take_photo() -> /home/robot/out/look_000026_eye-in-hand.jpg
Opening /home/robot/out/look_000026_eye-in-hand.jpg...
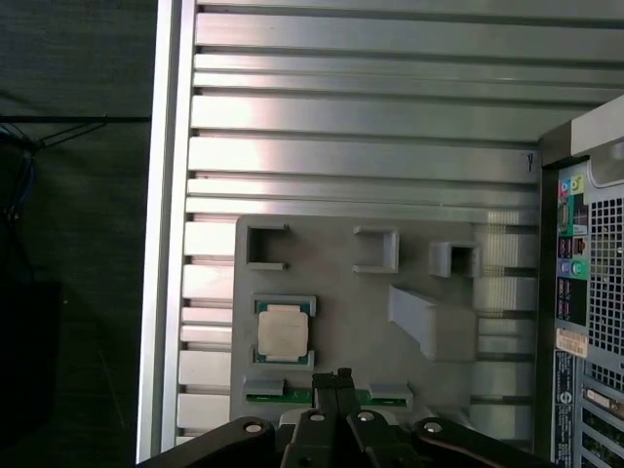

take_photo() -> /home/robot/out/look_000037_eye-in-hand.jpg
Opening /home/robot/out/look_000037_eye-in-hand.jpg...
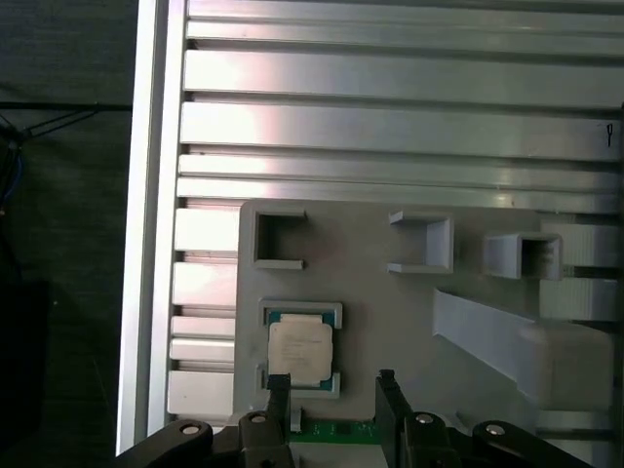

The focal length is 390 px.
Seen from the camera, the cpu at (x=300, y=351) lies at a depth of 10.3 inches.
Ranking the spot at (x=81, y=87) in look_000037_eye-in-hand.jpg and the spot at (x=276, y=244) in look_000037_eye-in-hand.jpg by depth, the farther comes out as the spot at (x=81, y=87) in look_000037_eye-in-hand.jpg.
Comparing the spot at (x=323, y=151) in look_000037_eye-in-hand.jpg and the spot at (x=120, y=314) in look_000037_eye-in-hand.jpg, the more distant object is the spot at (x=120, y=314) in look_000037_eye-in-hand.jpg.
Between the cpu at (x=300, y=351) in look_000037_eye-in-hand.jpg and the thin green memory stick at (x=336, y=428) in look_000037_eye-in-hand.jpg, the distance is 2.4 inches.
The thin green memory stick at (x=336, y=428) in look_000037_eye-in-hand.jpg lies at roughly 10.4 inches from the camera.
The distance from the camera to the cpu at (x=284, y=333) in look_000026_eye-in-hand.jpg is 13.2 inches.
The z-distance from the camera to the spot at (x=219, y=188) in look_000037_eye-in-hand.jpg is 11.3 inches.
